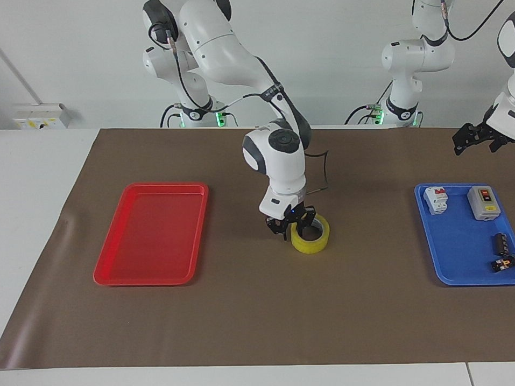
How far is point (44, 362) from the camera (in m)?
0.77
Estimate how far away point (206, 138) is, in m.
1.21
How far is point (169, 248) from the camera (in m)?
0.95
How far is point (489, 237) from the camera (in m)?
0.98
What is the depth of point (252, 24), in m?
1.55
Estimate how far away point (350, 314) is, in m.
0.85
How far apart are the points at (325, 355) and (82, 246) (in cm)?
74.0
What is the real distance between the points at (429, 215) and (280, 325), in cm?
55.0
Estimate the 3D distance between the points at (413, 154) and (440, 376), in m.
0.69
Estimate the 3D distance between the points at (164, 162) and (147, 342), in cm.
58.2
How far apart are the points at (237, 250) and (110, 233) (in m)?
0.37
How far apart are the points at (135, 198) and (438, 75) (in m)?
1.64
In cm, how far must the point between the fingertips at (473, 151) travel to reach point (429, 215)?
27.0
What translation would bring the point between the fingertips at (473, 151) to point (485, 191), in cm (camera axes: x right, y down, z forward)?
14.4, 10.0, 20.7
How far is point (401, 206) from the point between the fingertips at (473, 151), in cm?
29.8
